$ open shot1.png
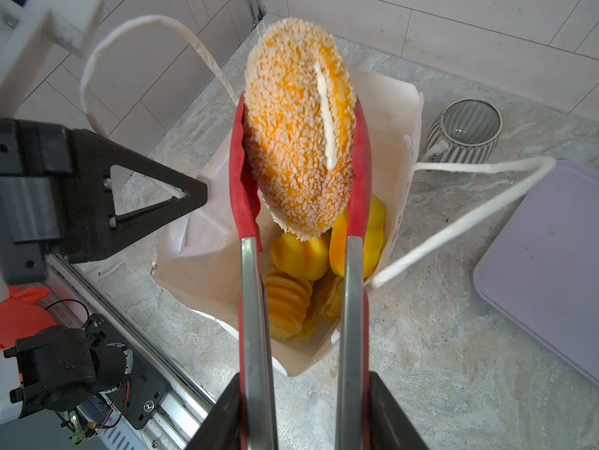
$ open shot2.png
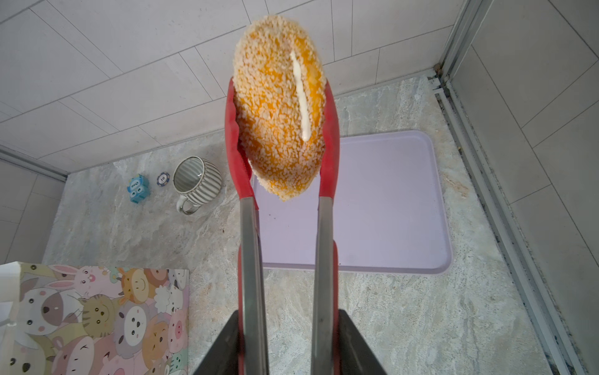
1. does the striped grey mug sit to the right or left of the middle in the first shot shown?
right
